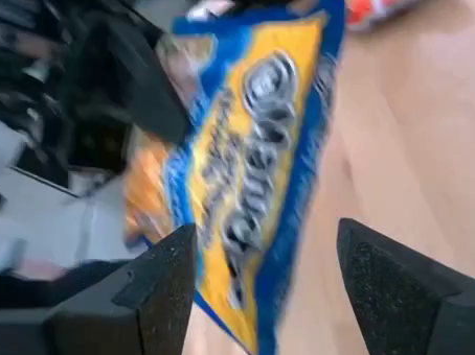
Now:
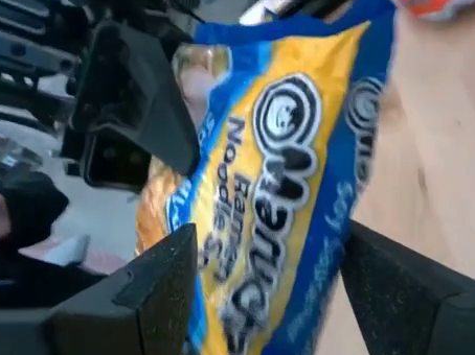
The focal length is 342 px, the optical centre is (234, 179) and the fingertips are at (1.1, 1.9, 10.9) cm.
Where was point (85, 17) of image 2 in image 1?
[52, 15]
